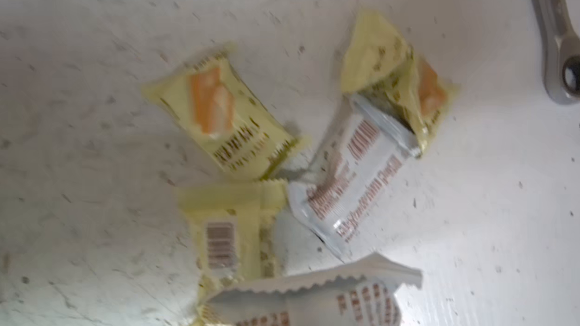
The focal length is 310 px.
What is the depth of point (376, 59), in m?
0.17
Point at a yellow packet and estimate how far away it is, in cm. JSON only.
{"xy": [202, 94], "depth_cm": 15.7}
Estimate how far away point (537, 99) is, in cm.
21.1
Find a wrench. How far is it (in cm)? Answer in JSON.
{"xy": [570, 67], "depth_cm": 20.5}
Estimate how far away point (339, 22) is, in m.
0.19
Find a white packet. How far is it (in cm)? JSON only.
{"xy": [369, 144], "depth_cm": 17.3}
